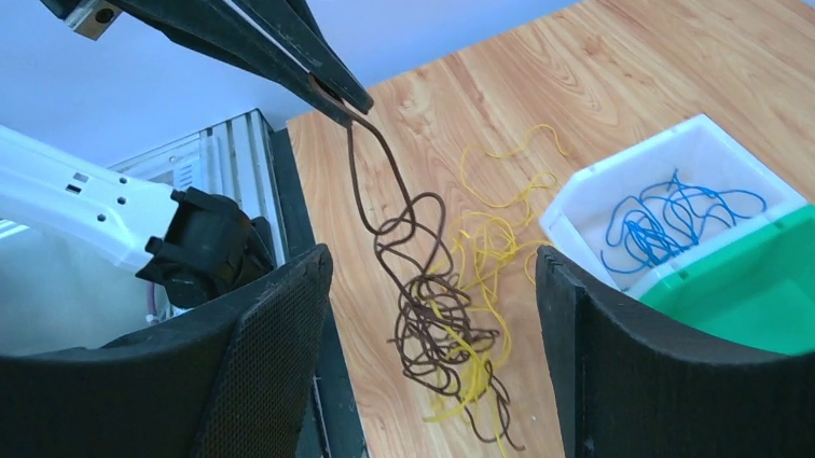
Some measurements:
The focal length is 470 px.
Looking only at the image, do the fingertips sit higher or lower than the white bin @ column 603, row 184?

In the image, the fingertips appear lower than the white bin @ column 603, row 184.

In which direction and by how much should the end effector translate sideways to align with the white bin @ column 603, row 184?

From here, 147 millimeters to the right.

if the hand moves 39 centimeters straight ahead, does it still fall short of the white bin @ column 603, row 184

no

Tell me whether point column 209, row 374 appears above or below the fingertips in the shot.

In the shot, point column 209, row 374 is below the fingertips.

